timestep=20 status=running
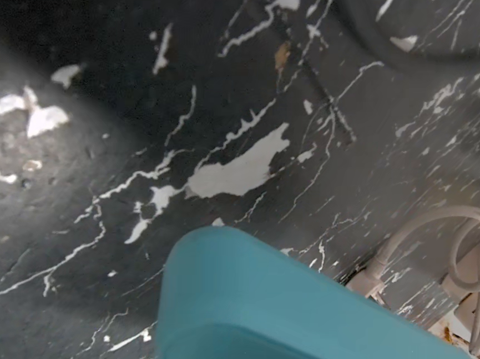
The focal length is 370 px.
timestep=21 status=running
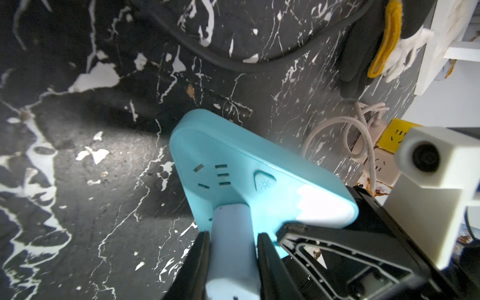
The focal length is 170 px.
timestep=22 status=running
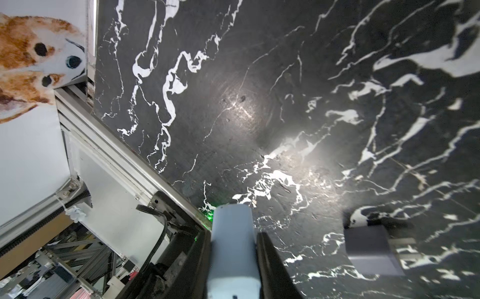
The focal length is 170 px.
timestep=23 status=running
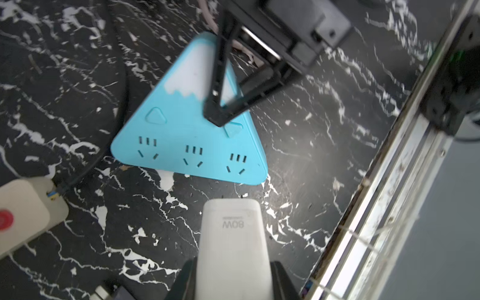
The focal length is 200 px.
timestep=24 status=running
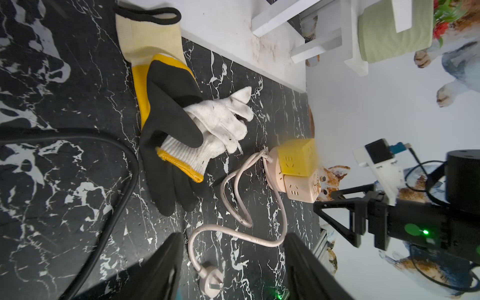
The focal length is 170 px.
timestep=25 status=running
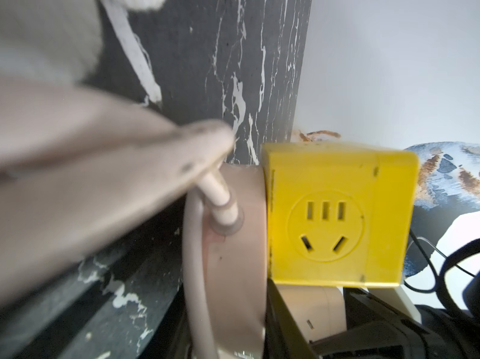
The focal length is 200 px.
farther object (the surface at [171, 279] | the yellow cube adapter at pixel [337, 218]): The surface at [171, 279]
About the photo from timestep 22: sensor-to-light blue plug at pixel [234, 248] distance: 83 millimetres
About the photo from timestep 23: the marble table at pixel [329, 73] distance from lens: 280 millimetres
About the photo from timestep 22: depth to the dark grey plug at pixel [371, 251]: 137 millimetres
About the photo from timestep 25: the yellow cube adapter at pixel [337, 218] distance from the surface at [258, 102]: 124 millimetres
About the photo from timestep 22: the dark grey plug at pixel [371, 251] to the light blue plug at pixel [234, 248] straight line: 129 millimetres
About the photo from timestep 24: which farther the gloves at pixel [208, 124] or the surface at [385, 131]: The surface at [385, 131]
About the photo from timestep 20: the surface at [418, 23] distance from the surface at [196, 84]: 86 millimetres
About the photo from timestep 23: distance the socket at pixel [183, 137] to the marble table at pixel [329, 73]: 215 millimetres
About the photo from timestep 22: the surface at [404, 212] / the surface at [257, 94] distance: 150 millimetres
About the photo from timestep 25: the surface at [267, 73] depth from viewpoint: 184 millimetres
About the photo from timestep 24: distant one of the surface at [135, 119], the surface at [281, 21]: The surface at [281, 21]
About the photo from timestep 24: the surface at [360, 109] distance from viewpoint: 525 millimetres
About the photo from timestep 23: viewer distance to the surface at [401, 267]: 283 millimetres
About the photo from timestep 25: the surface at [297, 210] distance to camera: 87 millimetres
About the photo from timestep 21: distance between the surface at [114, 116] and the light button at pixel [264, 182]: 95 millimetres
